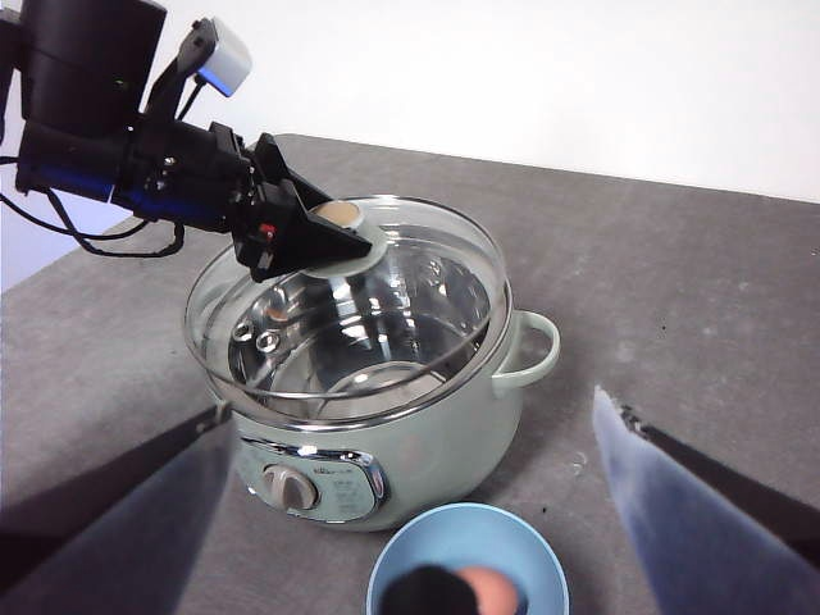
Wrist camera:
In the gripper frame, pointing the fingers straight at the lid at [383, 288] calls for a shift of 3.2 cm to the left and 10.1 cm down.
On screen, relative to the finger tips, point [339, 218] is higher.
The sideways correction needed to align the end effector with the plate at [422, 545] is 0.2 cm to the right.
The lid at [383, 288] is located 39.0 cm from the end effector's fingertips.
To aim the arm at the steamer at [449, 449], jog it 2.0 cm to the right and 15.7 cm down.
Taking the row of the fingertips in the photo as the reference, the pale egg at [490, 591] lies below it.
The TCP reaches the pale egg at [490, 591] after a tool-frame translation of 4.7 cm to the right, 24.2 cm down and 17.3 cm forward.
